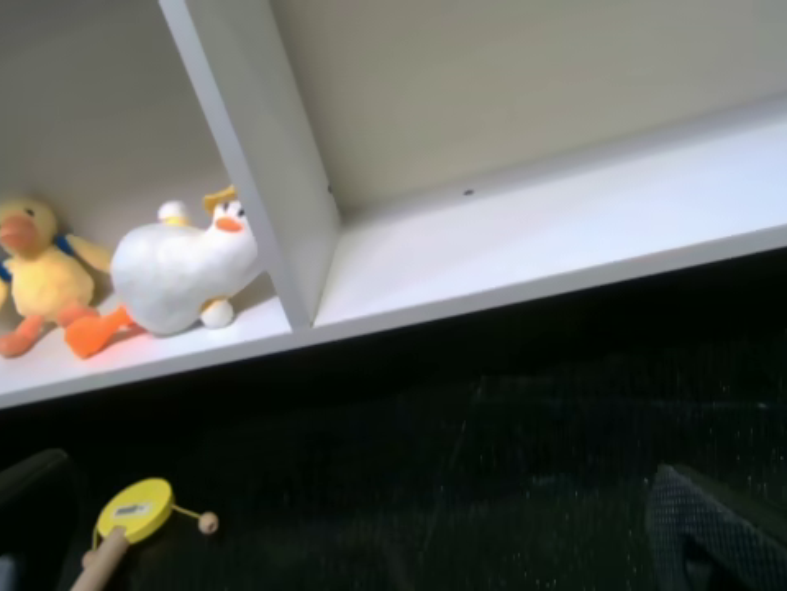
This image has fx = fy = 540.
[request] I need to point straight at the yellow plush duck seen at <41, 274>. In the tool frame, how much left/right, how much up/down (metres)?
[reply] Aligning the claw with the yellow plush duck seen at <41, 274> in the tool frame takes 0.249 metres to the left and 0.119 metres down.
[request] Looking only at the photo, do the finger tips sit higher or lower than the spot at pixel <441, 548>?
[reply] The finger tips are higher in the photo.
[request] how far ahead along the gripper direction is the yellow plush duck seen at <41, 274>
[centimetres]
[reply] 32.4 centimetres from the fingertips.
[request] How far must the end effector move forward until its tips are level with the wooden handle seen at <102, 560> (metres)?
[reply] It's 0.128 metres.
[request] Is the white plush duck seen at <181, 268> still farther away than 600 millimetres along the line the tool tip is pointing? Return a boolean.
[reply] False
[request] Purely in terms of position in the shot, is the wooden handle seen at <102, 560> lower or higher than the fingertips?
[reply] In the shot, the wooden handle seen at <102, 560> appears lower than the fingertips.
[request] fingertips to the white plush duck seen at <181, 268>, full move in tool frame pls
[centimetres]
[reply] The TCP reaches the white plush duck seen at <181, 268> after a tool-frame translation of 10.2 centimetres to the left, 7.1 centimetres down and 23.6 centimetres forward.
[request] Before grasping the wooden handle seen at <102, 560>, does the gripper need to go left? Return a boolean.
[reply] True
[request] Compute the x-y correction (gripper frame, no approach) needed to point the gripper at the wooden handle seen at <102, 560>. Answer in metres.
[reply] In the end effector's frame, pointing the fingers straight at the wooden handle seen at <102, 560> calls for a shift of 0.138 metres to the left and 0.209 metres down.
